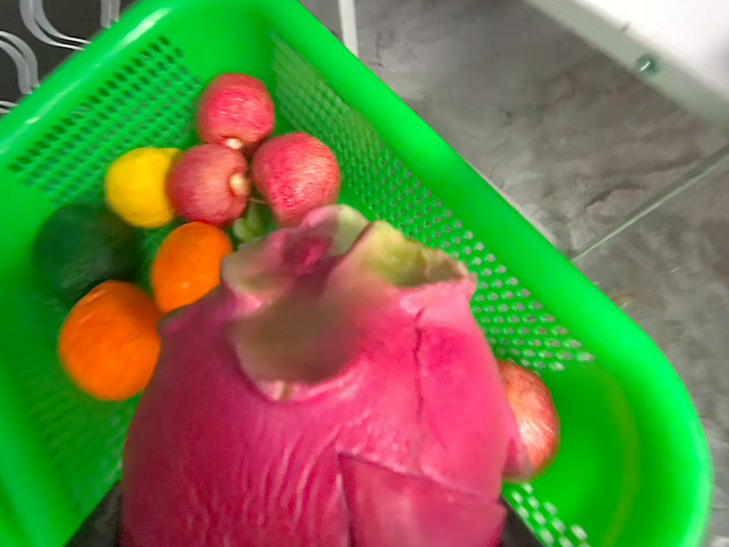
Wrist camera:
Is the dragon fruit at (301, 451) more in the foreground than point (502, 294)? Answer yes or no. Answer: yes
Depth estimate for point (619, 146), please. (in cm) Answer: It's about 31.9 cm away.
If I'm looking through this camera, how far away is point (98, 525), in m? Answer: Its depth is about 0.075 m.
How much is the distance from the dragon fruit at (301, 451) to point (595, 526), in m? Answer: Around 0.189 m.
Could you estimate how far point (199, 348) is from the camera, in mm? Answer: The camera is 77 mm from point (199, 348).
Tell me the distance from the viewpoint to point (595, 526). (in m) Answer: It's about 0.204 m away.
